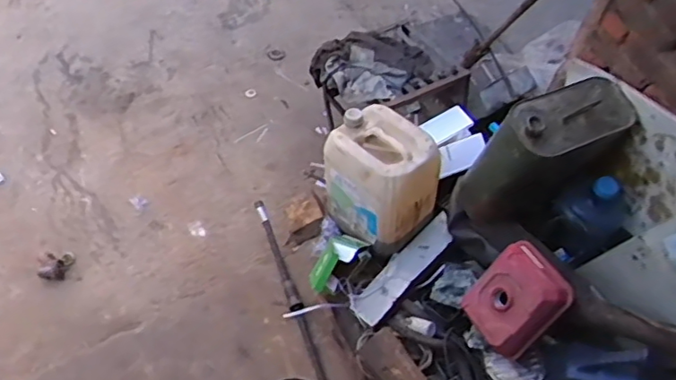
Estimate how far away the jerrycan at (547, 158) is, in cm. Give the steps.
Endpoints: (461, 209), (616, 83)
Real size ≈ 51.0 cm
Size in pixels = √((616 − 461)² + (209 − 83)²) = 200 px
Focal length ≈ 590 px
Depth = focal length × real size ÷ size in pixels = 590 × 51.0 ÷ 200 = 150.4 cm
